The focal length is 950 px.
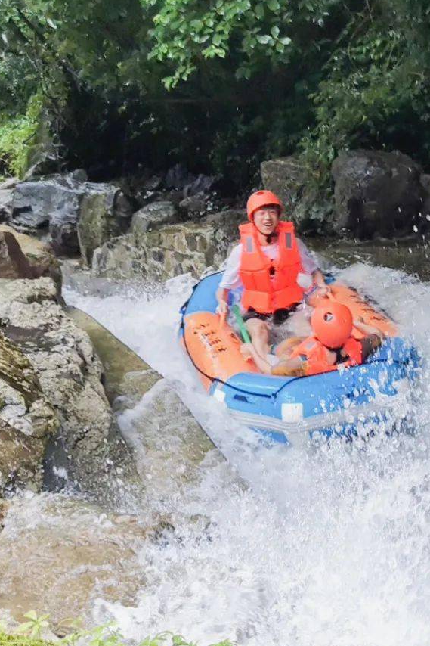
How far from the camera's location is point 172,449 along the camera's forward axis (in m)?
5.95

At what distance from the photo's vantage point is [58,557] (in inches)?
160

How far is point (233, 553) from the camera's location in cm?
435

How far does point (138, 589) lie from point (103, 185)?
1092cm

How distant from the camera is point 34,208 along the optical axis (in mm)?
14092

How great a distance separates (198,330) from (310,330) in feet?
2.84

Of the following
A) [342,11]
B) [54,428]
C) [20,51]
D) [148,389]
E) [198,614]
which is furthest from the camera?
[20,51]

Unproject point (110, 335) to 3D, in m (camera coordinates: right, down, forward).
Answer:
(-0.84, 0.11, 7.79)

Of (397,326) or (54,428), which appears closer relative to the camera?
(54,428)

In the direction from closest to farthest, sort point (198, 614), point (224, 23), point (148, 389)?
1. point (198, 614)
2. point (148, 389)
3. point (224, 23)

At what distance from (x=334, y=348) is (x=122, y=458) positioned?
1.68 meters

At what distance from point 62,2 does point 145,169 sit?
3927mm

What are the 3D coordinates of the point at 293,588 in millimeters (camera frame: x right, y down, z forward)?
(325, 1100, 3886)

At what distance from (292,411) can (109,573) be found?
2.37m

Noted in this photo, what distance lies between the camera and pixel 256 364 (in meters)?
6.79

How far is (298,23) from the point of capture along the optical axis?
494 inches

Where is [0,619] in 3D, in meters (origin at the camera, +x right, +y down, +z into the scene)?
(-0.77, 1.07, 3.44)

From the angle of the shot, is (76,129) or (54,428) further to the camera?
(76,129)

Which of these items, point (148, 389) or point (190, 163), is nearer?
point (148, 389)

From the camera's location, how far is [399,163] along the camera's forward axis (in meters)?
10.9

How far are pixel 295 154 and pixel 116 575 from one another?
940 centimetres

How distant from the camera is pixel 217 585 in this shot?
391cm

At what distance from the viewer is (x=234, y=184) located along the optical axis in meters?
14.1
